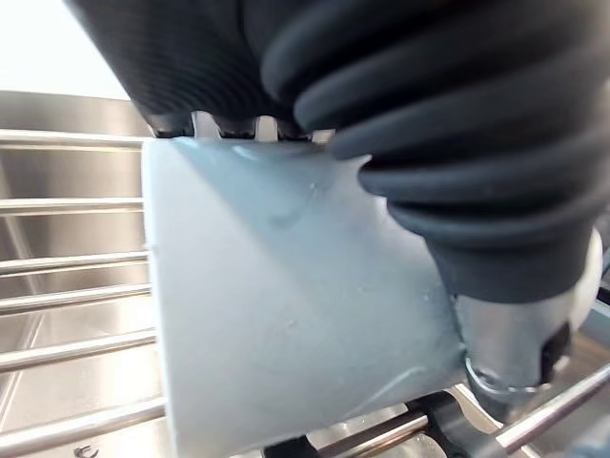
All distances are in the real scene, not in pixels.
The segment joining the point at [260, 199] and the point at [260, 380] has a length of 3.9 cm.
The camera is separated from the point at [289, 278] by 6.4 cm.
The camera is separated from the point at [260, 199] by 6.6 cm.
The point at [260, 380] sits 6.1 cm from the camera.
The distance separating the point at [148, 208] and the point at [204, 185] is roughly 1.4 cm.
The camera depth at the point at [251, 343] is 6.0 cm.
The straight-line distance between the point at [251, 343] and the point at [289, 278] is 1.6 cm.
